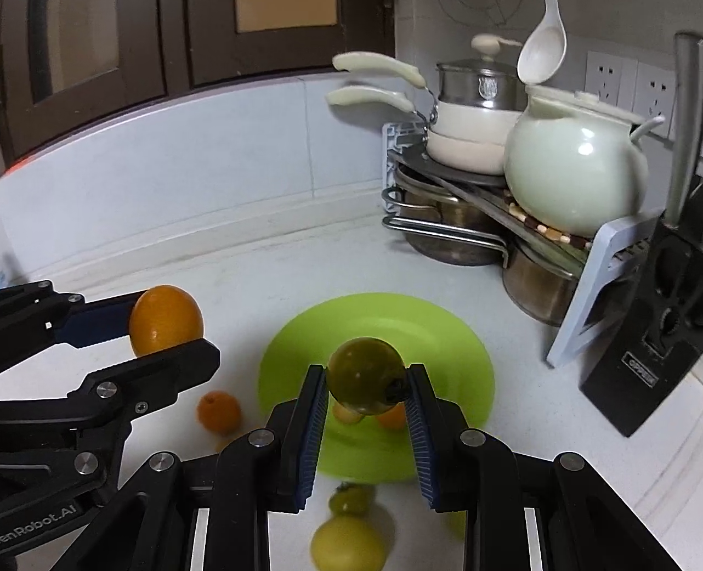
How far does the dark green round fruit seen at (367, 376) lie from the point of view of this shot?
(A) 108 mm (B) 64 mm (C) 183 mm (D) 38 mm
A
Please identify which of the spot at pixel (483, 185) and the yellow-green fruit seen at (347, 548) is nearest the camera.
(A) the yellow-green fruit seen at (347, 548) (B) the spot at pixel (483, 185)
A
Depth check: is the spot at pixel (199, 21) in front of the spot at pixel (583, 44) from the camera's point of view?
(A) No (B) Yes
A
